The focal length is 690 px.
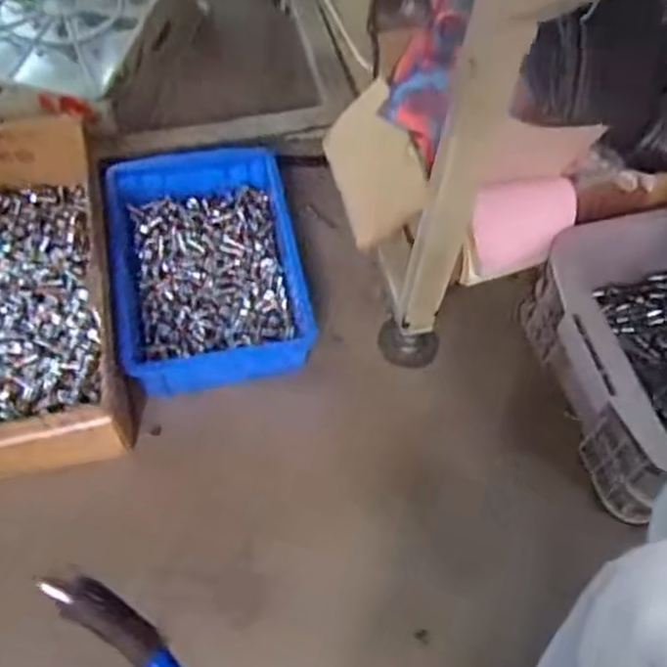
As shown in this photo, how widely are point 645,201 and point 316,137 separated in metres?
0.40

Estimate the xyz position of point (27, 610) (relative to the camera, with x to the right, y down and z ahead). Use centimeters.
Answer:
(-25.7, 23.3, 57.8)

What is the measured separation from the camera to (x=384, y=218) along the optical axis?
31.10 inches

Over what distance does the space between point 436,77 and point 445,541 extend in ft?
1.57

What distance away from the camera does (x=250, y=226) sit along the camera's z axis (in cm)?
82.5

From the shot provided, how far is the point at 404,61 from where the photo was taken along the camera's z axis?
794 mm

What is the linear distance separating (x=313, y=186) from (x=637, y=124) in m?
0.39

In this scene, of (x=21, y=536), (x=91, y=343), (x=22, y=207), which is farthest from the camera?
(x=22, y=207)

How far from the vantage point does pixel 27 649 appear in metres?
0.56

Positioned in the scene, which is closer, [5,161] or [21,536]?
[21,536]

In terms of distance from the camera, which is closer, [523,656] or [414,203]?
[523,656]

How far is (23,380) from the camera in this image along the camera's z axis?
2.074 ft

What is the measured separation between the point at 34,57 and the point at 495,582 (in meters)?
0.73

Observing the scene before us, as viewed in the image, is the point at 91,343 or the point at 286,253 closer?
the point at 91,343

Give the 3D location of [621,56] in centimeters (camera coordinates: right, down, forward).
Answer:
(31.0, -29.9, 74.2)

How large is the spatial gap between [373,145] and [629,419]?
401 millimetres

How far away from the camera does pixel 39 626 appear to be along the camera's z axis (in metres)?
0.58

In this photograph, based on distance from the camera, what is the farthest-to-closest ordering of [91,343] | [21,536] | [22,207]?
1. [22,207]
2. [91,343]
3. [21,536]

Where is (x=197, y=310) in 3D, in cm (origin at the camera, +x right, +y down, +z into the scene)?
(-15.4, -2.6, 77.9)

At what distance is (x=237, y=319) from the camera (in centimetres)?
78.7

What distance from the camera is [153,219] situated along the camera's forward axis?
0.80m

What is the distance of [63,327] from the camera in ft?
2.21

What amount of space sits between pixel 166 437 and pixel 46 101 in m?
0.41
